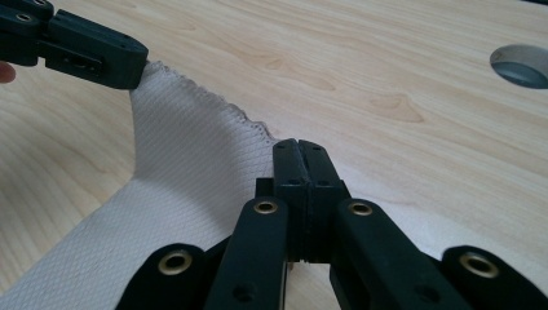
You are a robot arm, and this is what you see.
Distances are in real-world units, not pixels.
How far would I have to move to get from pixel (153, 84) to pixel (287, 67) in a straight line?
It comes to 127 millimetres.

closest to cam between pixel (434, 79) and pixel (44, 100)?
Pixel (434, 79) is closer to the camera.

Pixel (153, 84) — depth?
The depth is 142 millimetres.

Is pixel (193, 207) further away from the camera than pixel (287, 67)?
no

